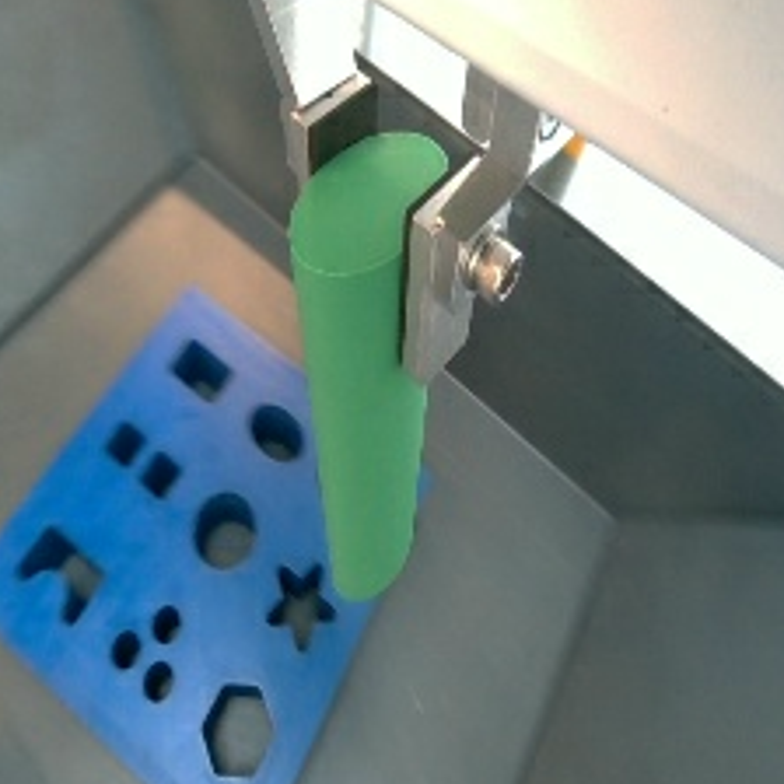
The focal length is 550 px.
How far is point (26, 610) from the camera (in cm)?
34.5
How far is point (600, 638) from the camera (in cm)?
41.5
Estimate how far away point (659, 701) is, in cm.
36.2
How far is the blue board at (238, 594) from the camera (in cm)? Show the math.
Actual span ~ 22.6 cm
Edge pixels: (60, 459), (342, 673)
Apparent span = sqrt((342 - 60)**2 + (673 - 459)**2) = 354 px
Depth = focal length * actual span / apparent span = 550 * 22.6 / 354 = 35.1 cm
